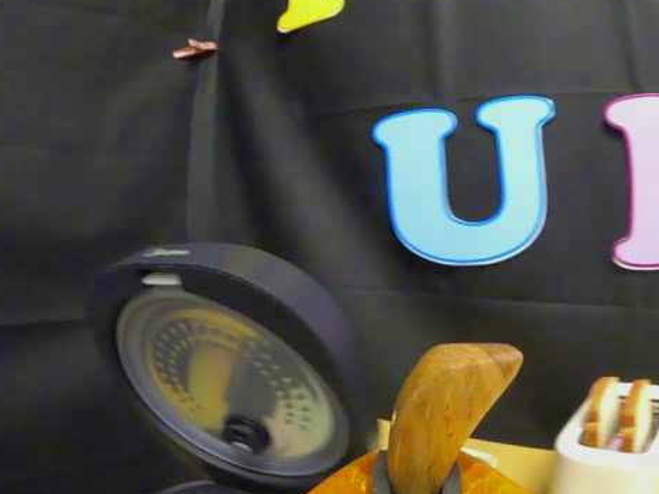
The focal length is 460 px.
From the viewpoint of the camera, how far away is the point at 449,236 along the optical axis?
0.750 meters

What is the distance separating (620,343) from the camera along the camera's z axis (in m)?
0.598

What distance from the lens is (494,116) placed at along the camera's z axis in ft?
2.294

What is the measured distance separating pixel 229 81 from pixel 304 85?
23.9 cm

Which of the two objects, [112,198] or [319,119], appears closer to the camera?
[319,119]

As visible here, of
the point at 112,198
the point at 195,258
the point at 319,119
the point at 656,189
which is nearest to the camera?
the point at 195,258

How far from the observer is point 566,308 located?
64.9cm

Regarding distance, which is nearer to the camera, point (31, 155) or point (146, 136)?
point (31, 155)

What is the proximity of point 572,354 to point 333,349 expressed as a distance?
560 millimetres

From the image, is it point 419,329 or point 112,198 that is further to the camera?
point 112,198

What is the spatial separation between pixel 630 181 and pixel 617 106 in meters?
0.145

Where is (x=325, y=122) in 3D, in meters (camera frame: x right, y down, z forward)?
(-0.015, -0.285, 0.885)

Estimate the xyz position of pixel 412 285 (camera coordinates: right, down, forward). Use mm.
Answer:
(147, 79, 791)

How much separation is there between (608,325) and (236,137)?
0.885 metres

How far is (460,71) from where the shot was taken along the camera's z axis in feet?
2.396

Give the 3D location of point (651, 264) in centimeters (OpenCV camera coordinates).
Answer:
(49.5, 3.1, 57.2)

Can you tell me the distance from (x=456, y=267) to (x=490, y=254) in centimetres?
6.5

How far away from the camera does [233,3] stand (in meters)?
1.052

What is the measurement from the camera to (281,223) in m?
0.921

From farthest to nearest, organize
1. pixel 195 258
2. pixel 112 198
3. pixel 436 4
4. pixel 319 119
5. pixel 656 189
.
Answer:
pixel 112 198
pixel 319 119
pixel 436 4
pixel 656 189
pixel 195 258

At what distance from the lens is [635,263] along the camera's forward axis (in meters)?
0.587

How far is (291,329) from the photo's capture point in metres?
0.265

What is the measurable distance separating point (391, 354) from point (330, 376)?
57.5 cm
